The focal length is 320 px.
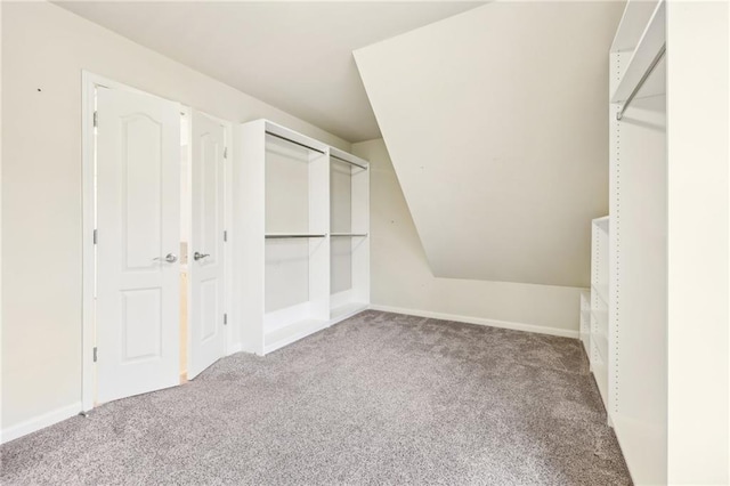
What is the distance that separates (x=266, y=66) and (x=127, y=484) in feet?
9.01

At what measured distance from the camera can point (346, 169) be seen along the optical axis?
4547mm

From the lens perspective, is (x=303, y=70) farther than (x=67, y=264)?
Yes

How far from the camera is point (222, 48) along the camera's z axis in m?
2.32

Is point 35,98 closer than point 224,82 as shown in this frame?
Yes

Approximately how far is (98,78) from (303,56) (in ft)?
4.43

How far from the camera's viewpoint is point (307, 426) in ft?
5.95

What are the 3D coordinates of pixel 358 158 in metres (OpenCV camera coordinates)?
(-0.09, -1.16, 4.37)

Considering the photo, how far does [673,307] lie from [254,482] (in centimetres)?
169

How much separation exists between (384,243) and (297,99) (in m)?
2.17

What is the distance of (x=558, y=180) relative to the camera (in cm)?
262

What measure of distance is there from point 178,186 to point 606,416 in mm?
3211

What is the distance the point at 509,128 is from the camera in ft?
7.89

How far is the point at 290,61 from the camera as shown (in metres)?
2.48

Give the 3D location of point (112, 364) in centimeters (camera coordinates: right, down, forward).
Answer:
(-167, 80, 212)

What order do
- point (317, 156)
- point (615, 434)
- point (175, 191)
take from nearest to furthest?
point (615, 434) < point (175, 191) < point (317, 156)

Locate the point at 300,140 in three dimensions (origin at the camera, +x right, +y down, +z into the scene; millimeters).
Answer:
(-682, -1081, 3395)

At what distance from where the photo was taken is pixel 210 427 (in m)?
1.81

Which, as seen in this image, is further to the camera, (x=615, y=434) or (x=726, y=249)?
(x=615, y=434)

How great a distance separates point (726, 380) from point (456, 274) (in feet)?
10.3

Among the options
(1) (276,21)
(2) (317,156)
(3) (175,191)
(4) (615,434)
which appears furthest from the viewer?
(2) (317,156)

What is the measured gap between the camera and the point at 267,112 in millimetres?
3293

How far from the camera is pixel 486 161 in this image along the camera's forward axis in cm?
266
